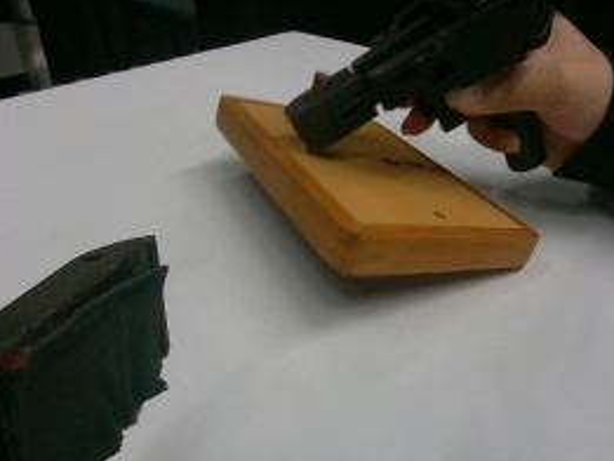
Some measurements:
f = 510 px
1. Find the distance between the spot at pixel (337, 99) and the camera. (in mm) Answer in JSON.
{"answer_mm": 242}
2. Depth to the spot at pixel (318, 452), please. (in mm) Answer in JSON.
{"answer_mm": 165}
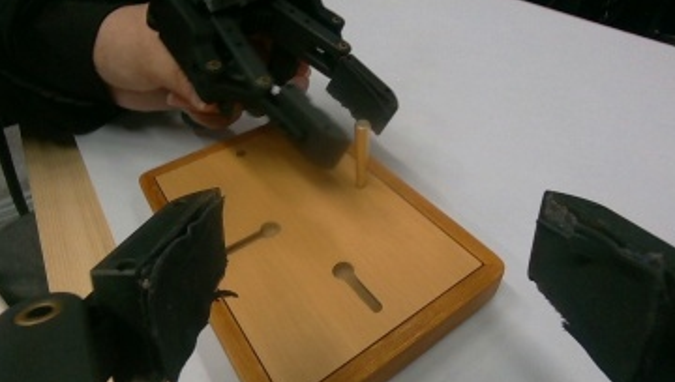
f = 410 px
3. Find the distance between the spot at pixel (261, 167) and the camera. (in mm) Answer in JSON.
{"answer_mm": 238}
4. Depth to the spot at pixel (389, 238), please. (in mm) Answer in JSON.
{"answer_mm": 196}
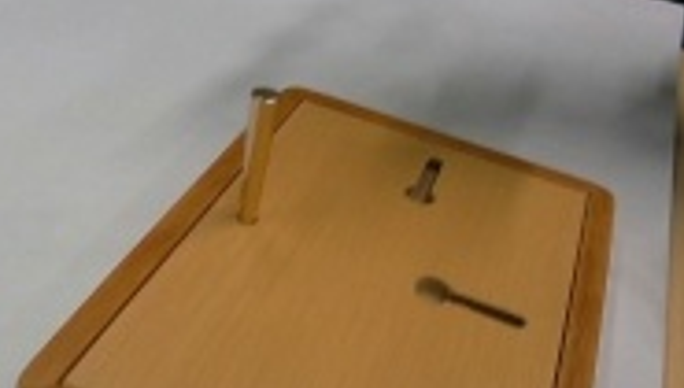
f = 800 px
5. Find the distance between the spot at pixel (371, 83) and the camera. (in mm) Answer in JSON.
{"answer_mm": 361}
6. Depth to the spot at pixel (641, 145), please. (in mm) Answer in JSON.
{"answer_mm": 359}
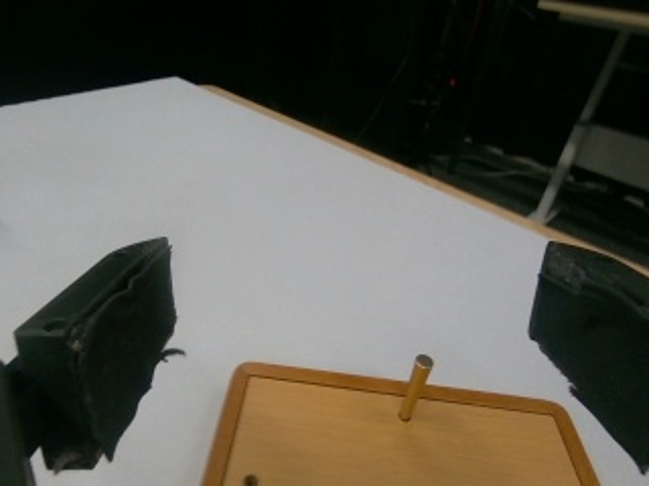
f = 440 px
7. Find the distance between the spot at pixel (5, 213) and the camera. (in mm) Answer in JSON.
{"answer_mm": 342}
8. Depth to the spot at pixel (278, 327), please. (in mm) Answer in JSON.
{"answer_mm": 281}
